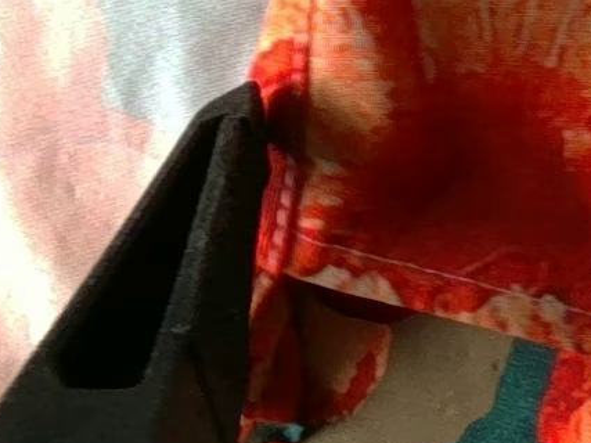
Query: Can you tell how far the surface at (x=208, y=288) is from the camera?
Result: ~9.1 centimeters
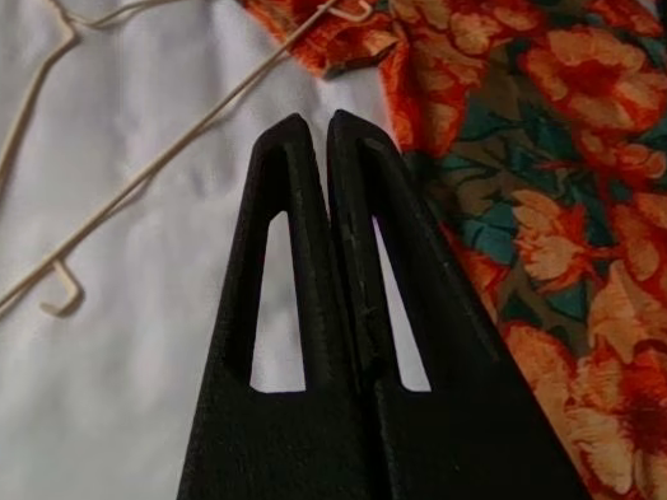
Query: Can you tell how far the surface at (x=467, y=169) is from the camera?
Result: ~52.4 centimeters
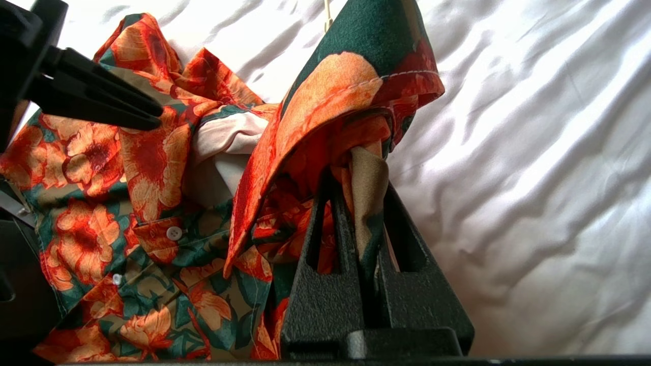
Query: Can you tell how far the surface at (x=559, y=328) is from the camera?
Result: ~26.1 centimeters
